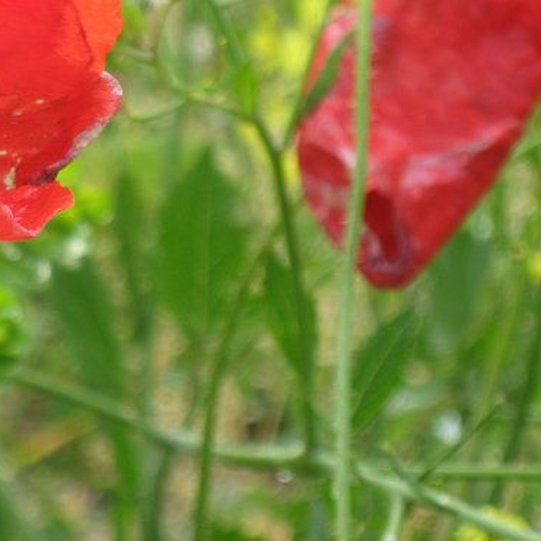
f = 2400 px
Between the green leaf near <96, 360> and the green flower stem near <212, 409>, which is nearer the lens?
the green flower stem
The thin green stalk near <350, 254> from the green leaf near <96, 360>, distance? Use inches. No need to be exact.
approx. 7 in
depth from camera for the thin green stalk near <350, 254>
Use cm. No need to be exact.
approx. 35 cm
